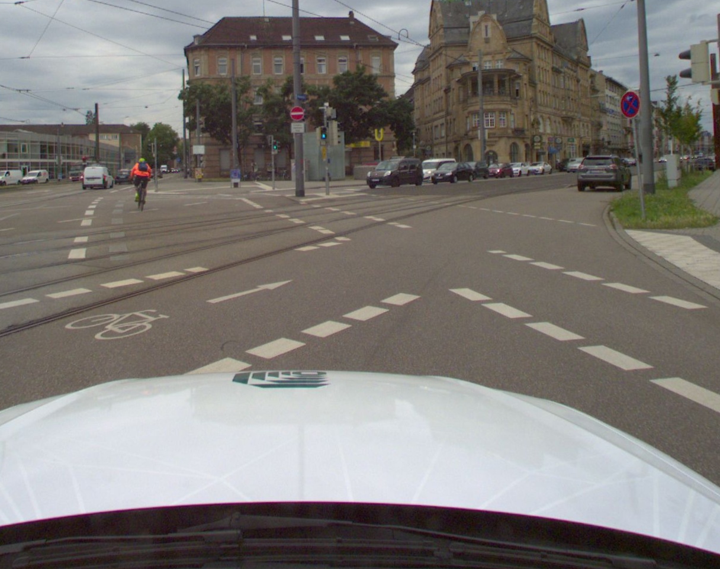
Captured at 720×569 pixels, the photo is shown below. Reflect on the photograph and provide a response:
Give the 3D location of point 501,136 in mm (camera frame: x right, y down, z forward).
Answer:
(16591, -17525, 69883)

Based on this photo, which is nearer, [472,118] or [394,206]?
[394,206]

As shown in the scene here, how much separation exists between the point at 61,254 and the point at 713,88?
10.1 metres

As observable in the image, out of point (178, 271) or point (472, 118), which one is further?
point (472, 118)

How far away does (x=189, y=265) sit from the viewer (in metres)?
8.06

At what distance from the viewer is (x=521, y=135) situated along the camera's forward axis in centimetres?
7377

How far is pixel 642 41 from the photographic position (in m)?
19.1

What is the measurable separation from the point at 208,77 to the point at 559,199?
166 feet

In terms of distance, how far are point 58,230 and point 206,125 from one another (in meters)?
46.4

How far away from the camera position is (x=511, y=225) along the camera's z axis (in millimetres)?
13471

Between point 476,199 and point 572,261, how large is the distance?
1317 centimetres

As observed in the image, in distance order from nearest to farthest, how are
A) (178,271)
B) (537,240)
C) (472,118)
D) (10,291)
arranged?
(10,291)
(178,271)
(537,240)
(472,118)

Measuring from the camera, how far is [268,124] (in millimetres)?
58457

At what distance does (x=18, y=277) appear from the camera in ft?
23.5

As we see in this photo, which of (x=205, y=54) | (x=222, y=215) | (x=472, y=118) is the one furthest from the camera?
(x=472, y=118)

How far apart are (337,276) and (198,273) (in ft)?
5.96

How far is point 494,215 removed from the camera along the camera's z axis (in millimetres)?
15585

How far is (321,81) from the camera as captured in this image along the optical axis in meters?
65.1

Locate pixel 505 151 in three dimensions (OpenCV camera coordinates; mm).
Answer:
(17042, -15717, 70161)

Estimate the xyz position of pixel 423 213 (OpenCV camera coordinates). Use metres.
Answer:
(1.64, -1.93, 16.07)

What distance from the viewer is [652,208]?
1535cm

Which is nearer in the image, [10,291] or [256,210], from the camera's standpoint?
[10,291]

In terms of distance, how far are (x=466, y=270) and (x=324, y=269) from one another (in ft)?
6.20
